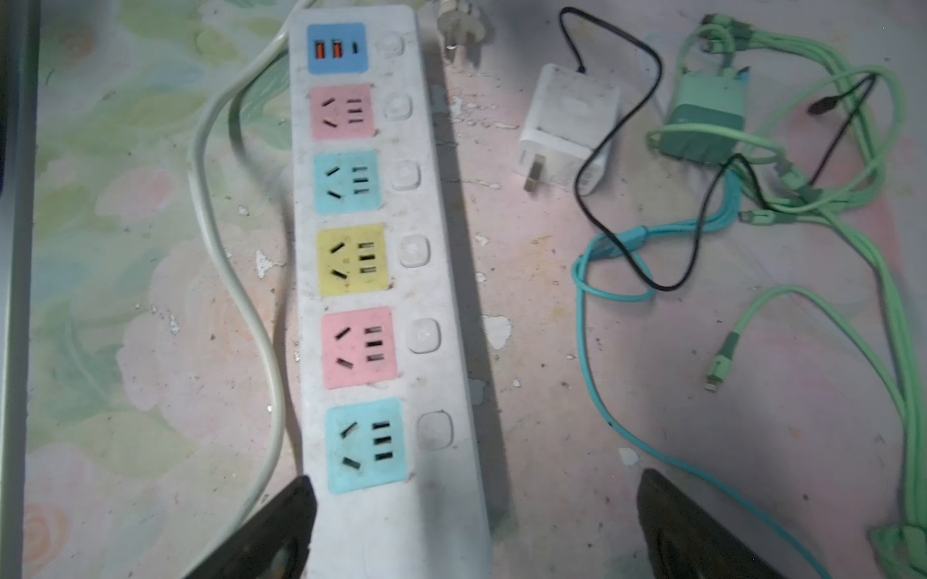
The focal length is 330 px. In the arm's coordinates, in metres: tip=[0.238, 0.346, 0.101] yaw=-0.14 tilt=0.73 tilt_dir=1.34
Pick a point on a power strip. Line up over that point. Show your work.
Power strip: at (391, 461)
Going straight down, the gripper lands at: (458, 454)
Gap right in the picture ≈ -0.031 m
Gap up in the picture ≈ -0.002 m
Picture right, in the arm's axes = (cos(yaw), sin(yaw)) = (cos(-0.14), sin(-0.14)) = (0.990, -0.140)
Picture up, in the arm's axes = (-sin(yaw), cos(yaw)) = (0.140, 0.990)
Move = gap right × picture right + gap up × picture up = -0.031 × (0.990, -0.140) + (-0.002) × (0.140, 0.990) = (-0.031, 0.002) m
Target = tip + move = (0.238, 0.346) + (-0.031, 0.002) = (0.207, 0.348) m
Length of the move = √((-0.031)² + 0.002²) = 0.031 m
Lined up to begin with (within 0.02 m)? 0.031 ≥ 0.02, so no
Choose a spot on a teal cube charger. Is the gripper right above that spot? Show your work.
Teal cube charger: at (709, 101)
Going straight down, the gripper lands at: (458, 454)
Gap right in the picture ≈ 0.158 m
Gap up in the picture ≈ 0.192 m
Picture right, in the arm's axes = (cos(yaw), sin(yaw)) = (cos(-0.14), sin(-0.14)) = (0.990, -0.140)
Picture up, in the arm's axes = (-sin(yaw), cos(yaw)) = (0.140, 0.990)
Move = gap right × picture right + gap up × picture up = 0.158 × (0.990, -0.140) + 0.192 × (0.140, 0.990) = (0.183, 0.168) m
Target = tip + move = (0.238, 0.346) + (0.183, 0.168) = (0.421, 0.514) m
Length of the move = √(0.183² + 0.168²) = 0.248 m
Lined up (within 0.02 m)? 0.248 ≥ 0.02, so no
